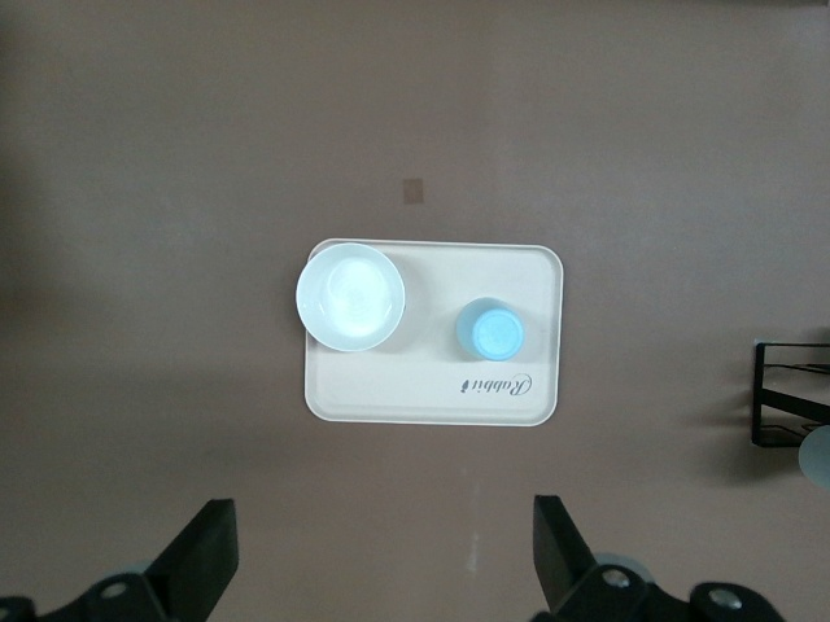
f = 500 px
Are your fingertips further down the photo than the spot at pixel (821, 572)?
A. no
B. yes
A
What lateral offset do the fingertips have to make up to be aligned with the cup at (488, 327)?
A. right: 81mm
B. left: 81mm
A
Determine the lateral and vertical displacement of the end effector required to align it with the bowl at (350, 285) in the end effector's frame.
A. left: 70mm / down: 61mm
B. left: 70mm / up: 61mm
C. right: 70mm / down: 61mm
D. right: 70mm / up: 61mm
B
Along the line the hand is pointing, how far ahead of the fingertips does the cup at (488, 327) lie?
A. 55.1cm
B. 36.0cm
B
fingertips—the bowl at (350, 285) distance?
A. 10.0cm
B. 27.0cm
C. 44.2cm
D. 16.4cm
C
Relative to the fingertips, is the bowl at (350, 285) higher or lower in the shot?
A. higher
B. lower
A
